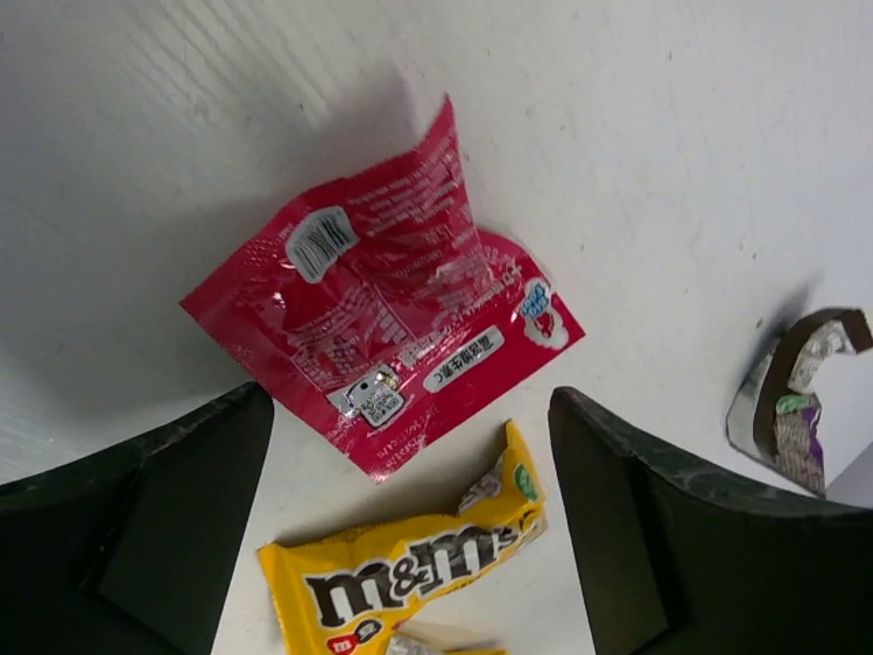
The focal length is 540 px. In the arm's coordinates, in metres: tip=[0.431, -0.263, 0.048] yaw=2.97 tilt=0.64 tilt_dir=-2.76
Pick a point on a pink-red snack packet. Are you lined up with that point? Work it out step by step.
Pink-red snack packet: at (386, 317)
Going straight down, the gripper lands at: (380, 364)
Offset right in the image ≈ 0.000 m
Offset up in the image ≈ 0.018 m
Image right, in the arm's axes = (cos(yaw), sin(yaw)) = (cos(2.97), sin(2.97)) = (-0.985, 0.171)
Image up, in the arm's axes = (-sin(yaw), cos(yaw)) = (-0.171, -0.985)
Move = offset right × image right + offset up × image up = 0.000 × (-0.985, 0.171) + 0.018 × (-0.171, -0.985) = (-0.003, -0.018) m
New position = tip + move = (0.431, -0.263) + (-0.003, -0.018) = (0.428, -0.281) m
Distance to move = √((-0.003)² + (-0.018)²) = 0.018 m
Lined up (within 0.02 m)? 0.018 < 0.02, so yes
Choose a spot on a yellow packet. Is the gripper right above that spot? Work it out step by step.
Yellow packet: at (344, 590)
Going straight down, the gripper lands at: (380, 364)
Offset right in the image ≈ -0.024 m
Offset up in the image ≈ -0.084 m
Image right, in the arm's axes = (cos(yaw), sin(yaw)) = (cos(2.97), sin(2.97)) = (-0.985, 0.171)
Image up, in the arm's axes = (-sin(yaw), cos(yaw)) = (-0.171, -0.985)
Move = offset right × image right + offset up × image up = -0.024 × (-0.985, 0.171) + (-0.084) × (-0.171, -0.985) = (0.038, 0.079) m
New position = tip + move = (0.431, -0.263) + (0.038, 0.079) = (0.469, -0.184) m
Distance to move = √(0.038² + 0.079²) = 0.088 m
Lined up (within 0.02 m)? 0.088 ≥ 0.02, so no
